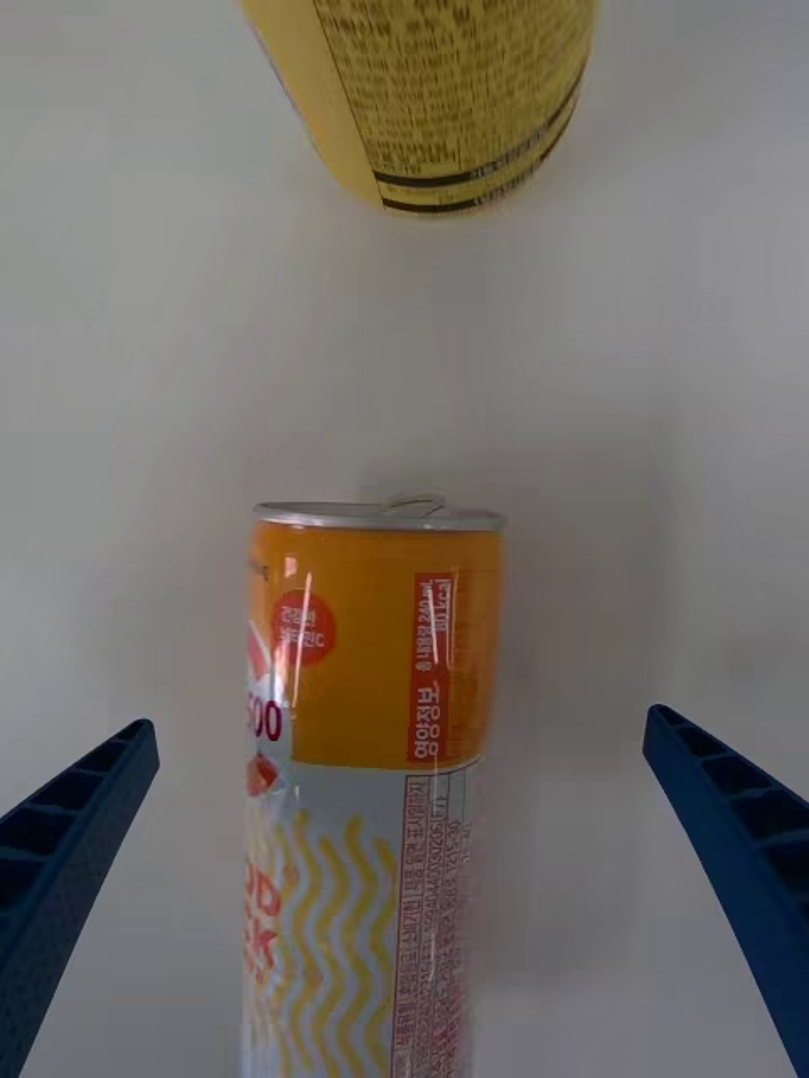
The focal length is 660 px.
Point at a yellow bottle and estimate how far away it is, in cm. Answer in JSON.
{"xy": [442, 103], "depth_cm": 10.5}
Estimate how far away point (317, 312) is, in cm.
16.2
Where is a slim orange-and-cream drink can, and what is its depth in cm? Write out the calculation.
Location: (373, 741)
Edges: (247, 787), (471, 791)
Size in the image = sqrt((471 - 247)**2 + (791 - 787)**2) = 224 px
Physical size ~ 4.4 cm
Depth = focal length * physical size / size in the image = 660 * 4.4 / 224 = 13.0 cm
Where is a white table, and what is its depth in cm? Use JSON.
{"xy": [675, 420], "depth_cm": 15.5}
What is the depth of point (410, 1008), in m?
0.124
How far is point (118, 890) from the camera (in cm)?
18.4
